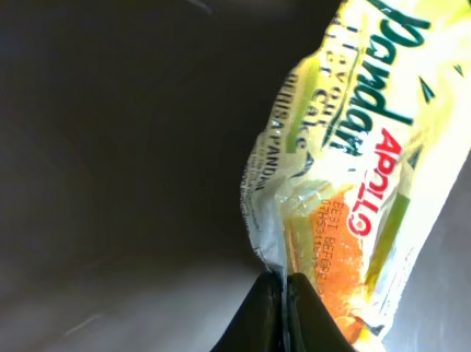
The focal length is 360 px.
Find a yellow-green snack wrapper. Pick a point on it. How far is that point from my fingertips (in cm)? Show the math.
Where the fingertips would meet: pixel (275, 290), depth ≈ 9.5 cm
Yellow-green snack wrapper: pixel (381, 104), depth ≈ 12.0 cm
Forward = object depth - fingertip depth = 12.0 - 9.5 = 2.5 cm
Right of the fingertips ≈ 3.6 cm
Down from the fingertips ≈ -5.4 cm
Total distance = sqrt(forward^2 + right^2 + down^2) = sqrt(2.5^2 + 3.6^2 + (-5.4)^2) = 7.0 cm
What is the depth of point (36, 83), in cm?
10.1
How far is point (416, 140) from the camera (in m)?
0.12
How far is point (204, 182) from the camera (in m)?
0.11
